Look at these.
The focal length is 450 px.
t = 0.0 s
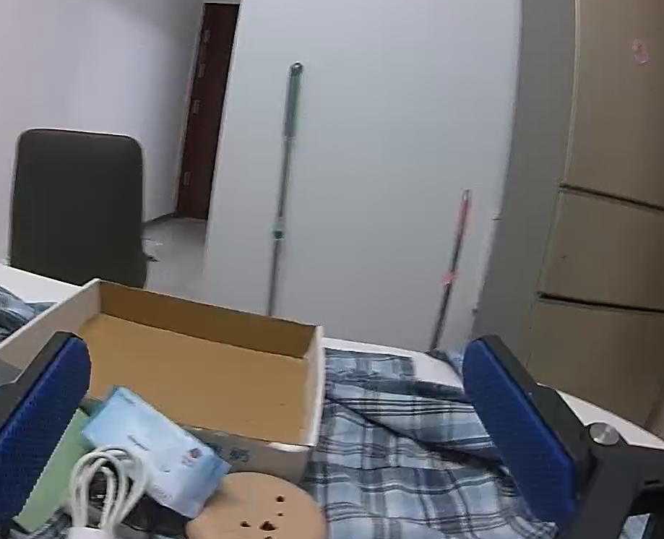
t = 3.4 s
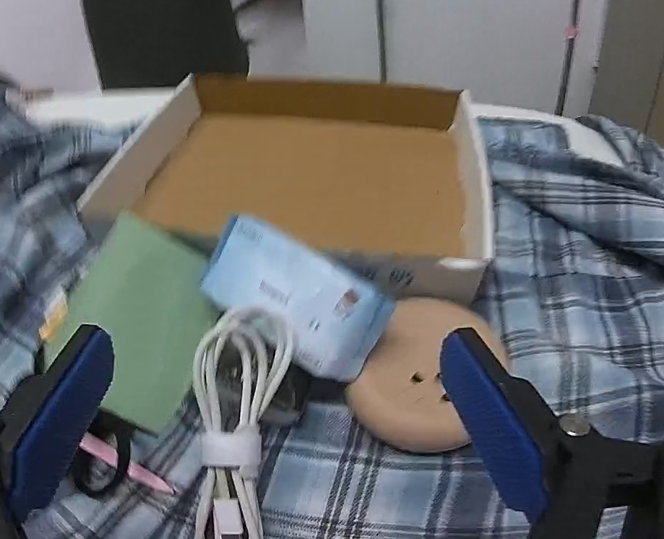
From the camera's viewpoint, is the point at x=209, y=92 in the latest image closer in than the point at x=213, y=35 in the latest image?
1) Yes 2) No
1
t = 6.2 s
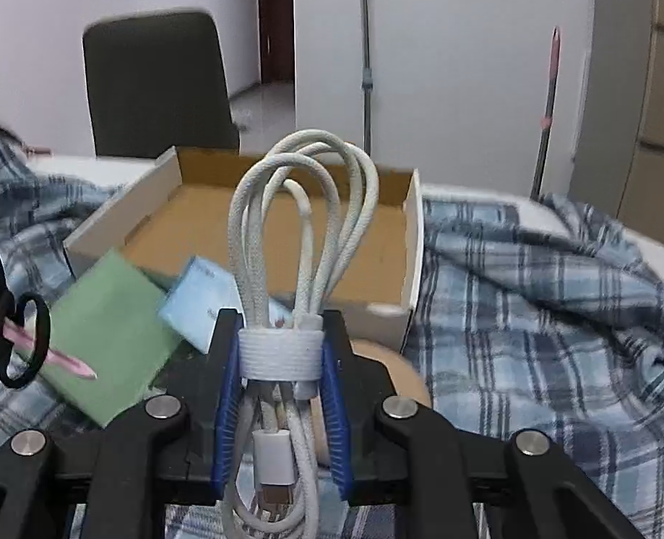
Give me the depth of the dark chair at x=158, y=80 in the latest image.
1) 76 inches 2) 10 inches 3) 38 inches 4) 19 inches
3
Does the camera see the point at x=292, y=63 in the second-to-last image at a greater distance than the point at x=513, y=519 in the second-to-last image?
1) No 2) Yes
2
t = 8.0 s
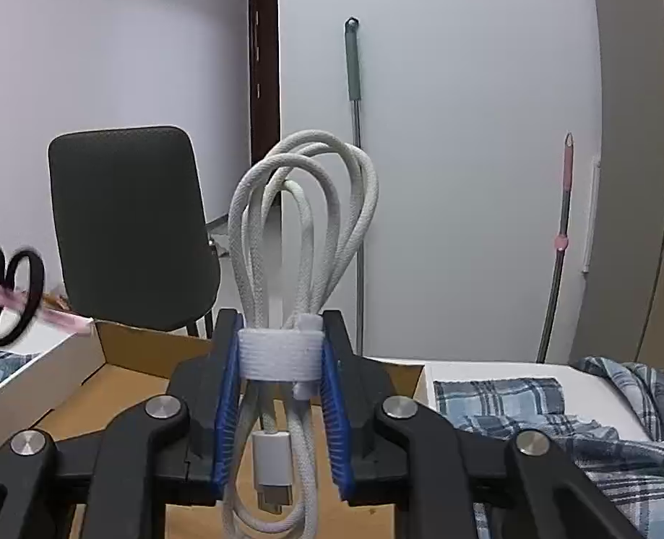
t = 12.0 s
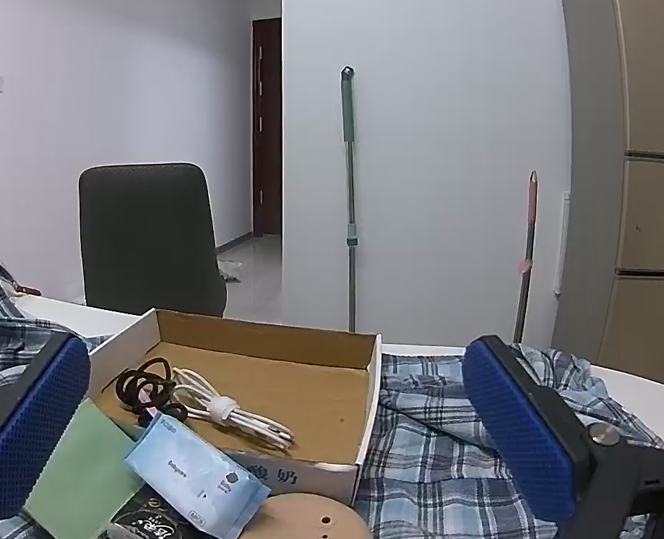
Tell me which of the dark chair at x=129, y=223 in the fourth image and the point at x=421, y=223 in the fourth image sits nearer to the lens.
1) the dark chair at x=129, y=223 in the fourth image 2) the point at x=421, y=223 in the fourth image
1
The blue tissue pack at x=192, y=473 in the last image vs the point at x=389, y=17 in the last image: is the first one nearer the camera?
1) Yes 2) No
1
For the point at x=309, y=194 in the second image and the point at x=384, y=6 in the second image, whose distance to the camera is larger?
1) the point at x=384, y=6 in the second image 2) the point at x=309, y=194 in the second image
1
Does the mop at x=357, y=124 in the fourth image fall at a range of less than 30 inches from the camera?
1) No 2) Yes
1
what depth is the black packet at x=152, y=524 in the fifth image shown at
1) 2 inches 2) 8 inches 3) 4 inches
2
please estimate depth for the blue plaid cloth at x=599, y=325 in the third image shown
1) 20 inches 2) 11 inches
2
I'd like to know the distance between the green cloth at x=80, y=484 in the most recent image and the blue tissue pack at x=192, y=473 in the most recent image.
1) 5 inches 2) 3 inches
2
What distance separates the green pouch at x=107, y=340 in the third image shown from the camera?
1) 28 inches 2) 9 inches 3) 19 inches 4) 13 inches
2
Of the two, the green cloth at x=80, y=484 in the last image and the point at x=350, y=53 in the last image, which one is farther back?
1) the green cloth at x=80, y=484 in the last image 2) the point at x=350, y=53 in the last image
2
